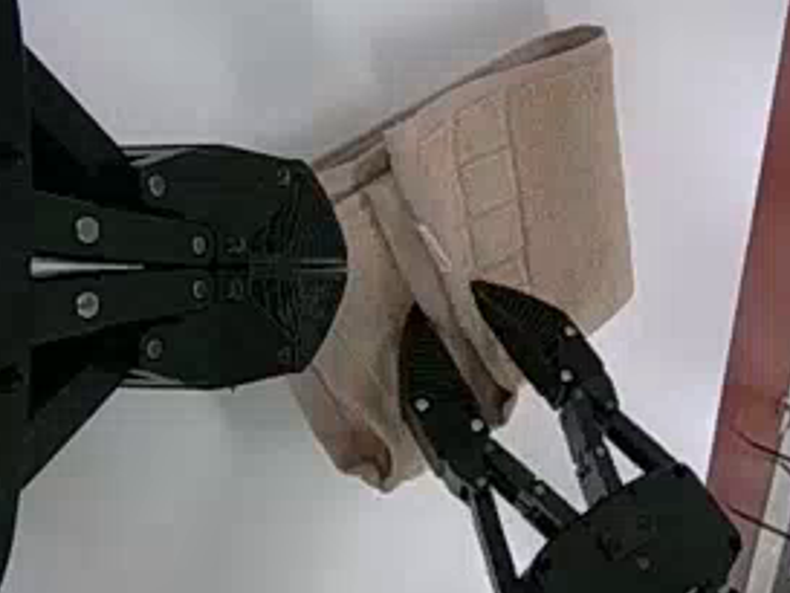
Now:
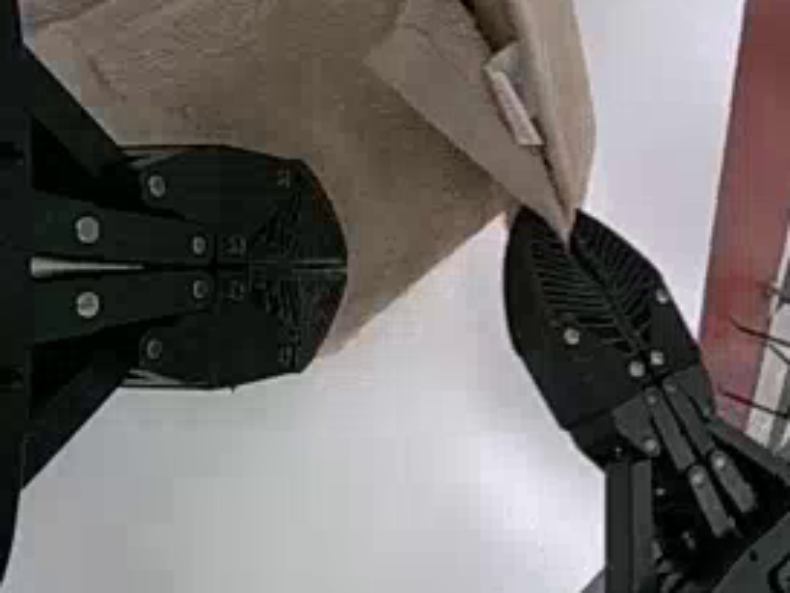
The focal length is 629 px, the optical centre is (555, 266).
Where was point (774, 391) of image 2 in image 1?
[784, 512]
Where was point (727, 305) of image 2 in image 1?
[740, 419]
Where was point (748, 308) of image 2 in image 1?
[759, 423]
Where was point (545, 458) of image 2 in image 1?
hidden
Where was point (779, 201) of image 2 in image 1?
out of view
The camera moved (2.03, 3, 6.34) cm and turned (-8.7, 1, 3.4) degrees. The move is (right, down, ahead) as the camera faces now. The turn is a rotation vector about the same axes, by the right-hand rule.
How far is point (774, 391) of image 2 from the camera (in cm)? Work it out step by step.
Same point in image 1: (784, 512)
Lens distortion: small
Without the rotation = (784, 512) rotated by (8.7, -1, -3.4) degrees = (773, 393)
Shift in y = 393 - 391 = 2 px, too small to triangulate
Depth by eye ≈ 459.8 cm
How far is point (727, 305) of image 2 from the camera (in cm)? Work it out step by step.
Same point in image 1: (740, 419)
Lens distortion: small
Without the rotation = (740, 419) rotated by (8.7, -1, -3.4) degrees = (730, 310)
Shift in y = 310 - 305 = 5 px, too small to triangulate
Depth by eye ≈ 329.5 cm
